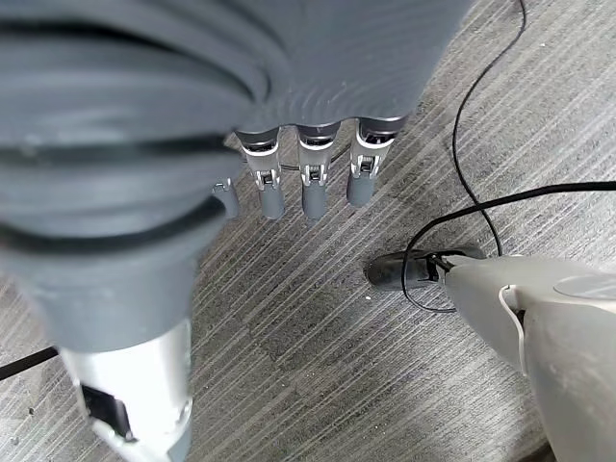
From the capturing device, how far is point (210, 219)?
6.4 centimetres

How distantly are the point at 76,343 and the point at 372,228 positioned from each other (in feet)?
1.794

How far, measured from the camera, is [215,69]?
49 mm

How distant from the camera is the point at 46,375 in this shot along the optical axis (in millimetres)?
894

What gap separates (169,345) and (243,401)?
0.702 m

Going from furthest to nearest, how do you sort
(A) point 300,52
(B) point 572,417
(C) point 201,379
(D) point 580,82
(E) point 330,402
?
(C) point 201,379, (E) point 330,402, (D) point 580,82, (B) point 572,417, (A) point 300,52

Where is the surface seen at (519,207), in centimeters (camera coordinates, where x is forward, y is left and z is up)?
(49.2, -36.7, 6.3)

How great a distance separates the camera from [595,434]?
0.411 feet

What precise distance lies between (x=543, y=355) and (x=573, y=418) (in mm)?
36

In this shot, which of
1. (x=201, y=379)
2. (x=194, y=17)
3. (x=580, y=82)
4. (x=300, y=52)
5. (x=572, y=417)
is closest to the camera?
(x=194, y=17)

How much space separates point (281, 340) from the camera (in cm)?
63.5

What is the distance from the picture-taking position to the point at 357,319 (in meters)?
0.584

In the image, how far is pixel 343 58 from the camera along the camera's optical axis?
7.1 cm

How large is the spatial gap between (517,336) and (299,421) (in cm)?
54.6

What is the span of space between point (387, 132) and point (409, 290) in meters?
0.472

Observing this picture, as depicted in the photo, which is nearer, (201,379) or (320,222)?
(320,222)

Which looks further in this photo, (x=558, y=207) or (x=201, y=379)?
(x=201, y=379)

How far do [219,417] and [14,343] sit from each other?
2.416ft

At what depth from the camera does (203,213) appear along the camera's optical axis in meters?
0.062

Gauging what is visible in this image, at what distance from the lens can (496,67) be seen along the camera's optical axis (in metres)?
0.484

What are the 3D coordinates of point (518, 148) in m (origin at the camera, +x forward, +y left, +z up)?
(0.485, -0.361, 0.156)

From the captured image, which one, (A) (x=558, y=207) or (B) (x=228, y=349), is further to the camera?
(B) (x=228, y=349)

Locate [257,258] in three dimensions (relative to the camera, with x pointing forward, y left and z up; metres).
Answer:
(0.638, 0.075, -0.026)
